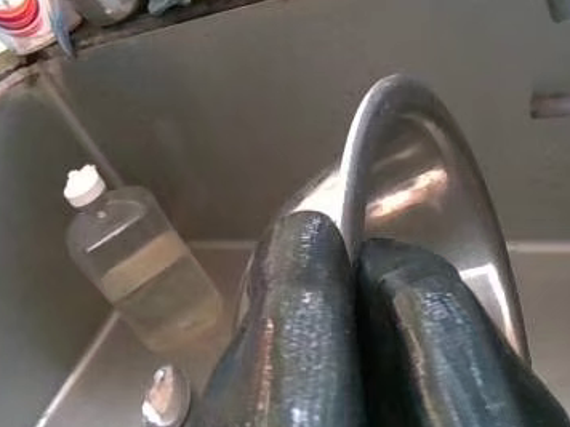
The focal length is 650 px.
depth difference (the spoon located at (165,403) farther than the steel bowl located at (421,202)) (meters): 0.30
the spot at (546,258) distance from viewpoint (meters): 0.44
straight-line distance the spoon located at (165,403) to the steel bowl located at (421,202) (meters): 0.35
